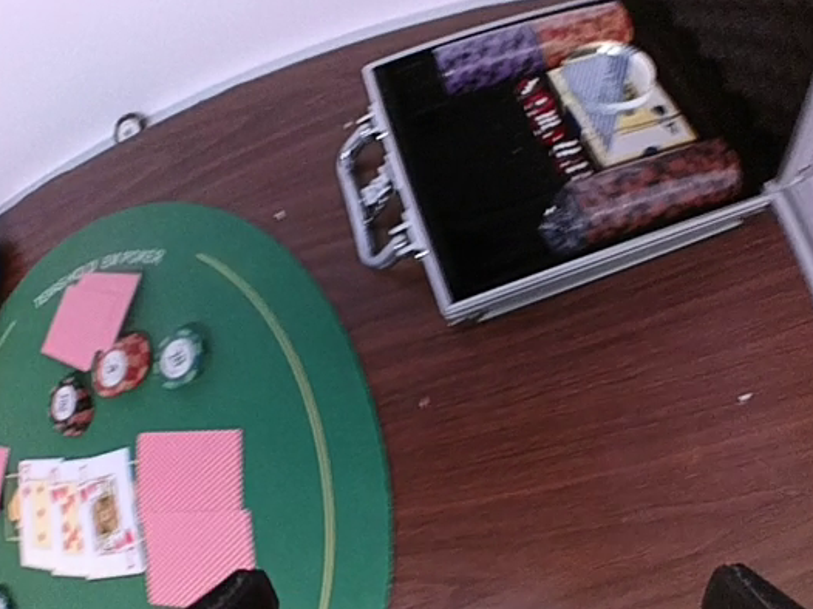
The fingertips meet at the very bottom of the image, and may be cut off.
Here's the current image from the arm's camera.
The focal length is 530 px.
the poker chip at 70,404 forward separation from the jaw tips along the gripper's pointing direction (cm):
19.6
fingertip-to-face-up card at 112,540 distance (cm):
33.7
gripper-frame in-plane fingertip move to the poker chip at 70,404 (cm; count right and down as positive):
[-31.3, 9.0]
